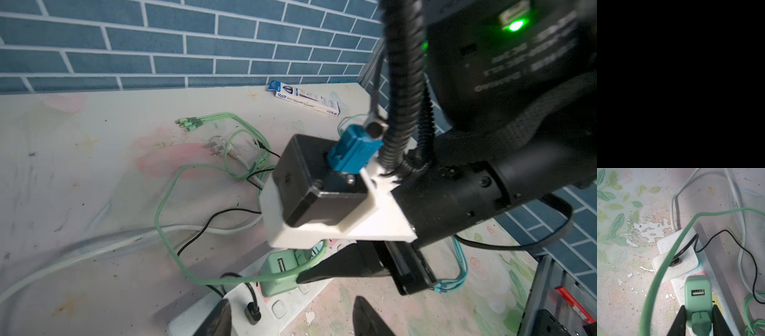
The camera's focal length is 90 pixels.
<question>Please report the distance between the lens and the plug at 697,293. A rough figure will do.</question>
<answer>84mm</answer>
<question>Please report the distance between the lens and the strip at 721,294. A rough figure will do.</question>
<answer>155mm</answer>
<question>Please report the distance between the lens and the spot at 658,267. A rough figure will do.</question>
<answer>123mm</answer>
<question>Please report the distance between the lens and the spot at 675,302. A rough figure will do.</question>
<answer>198mm</answer>
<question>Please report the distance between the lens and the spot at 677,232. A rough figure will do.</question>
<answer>187mm</answer>
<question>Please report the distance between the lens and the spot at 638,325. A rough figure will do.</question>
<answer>206mm</answer>
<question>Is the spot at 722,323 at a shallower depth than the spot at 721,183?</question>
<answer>yes</answer>
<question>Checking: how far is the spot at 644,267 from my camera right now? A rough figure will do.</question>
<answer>222mm</answer>
